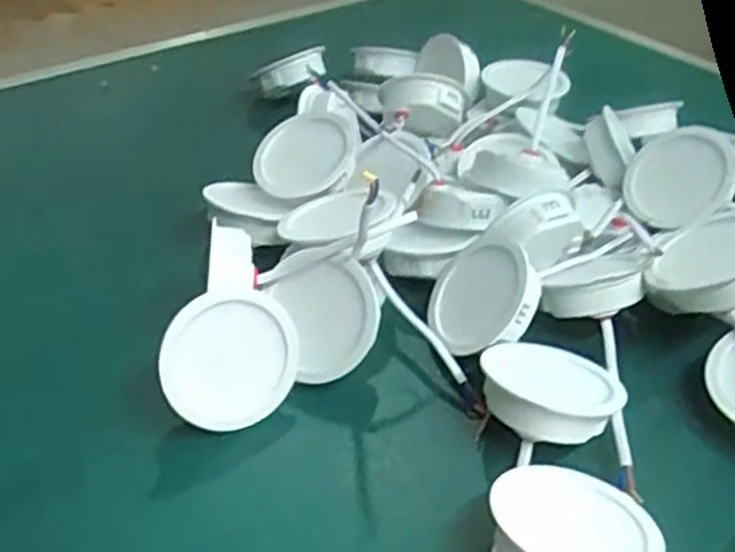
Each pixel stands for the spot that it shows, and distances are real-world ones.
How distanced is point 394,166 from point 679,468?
251mm

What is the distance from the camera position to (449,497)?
0.373 metres

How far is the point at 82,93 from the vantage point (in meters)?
0.742

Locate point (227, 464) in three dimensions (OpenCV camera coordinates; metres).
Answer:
(-0.070, 0.094, 0.390)

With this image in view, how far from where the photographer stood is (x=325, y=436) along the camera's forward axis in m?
0.403

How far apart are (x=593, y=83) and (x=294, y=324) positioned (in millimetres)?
711

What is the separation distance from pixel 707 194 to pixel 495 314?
0.173m

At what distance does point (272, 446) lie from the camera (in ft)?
1.308

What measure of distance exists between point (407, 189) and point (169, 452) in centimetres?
21.7

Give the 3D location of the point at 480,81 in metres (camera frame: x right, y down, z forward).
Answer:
(0.092, -0.159, 0.633)

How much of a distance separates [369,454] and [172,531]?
0.101 metres

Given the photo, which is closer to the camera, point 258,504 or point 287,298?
point 258,504

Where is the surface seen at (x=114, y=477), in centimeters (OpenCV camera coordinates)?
(-12.3, 9.9, 38.3)

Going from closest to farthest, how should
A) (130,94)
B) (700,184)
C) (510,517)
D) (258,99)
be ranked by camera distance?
(510,517)
(700,184)
(258,99)
(130,94)

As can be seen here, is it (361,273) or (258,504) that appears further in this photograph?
(361,273)

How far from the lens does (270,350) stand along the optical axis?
408 millimetres

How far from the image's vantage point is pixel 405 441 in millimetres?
404

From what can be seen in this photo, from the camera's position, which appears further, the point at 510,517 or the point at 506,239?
the point at 506,239

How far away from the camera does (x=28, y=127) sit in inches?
30.32

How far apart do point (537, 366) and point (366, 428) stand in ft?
0.311

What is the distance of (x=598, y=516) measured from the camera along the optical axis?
1.102 ft

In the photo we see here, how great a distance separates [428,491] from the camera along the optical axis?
37.7 cm

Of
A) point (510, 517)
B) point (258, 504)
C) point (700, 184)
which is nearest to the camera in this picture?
point (510, 517)
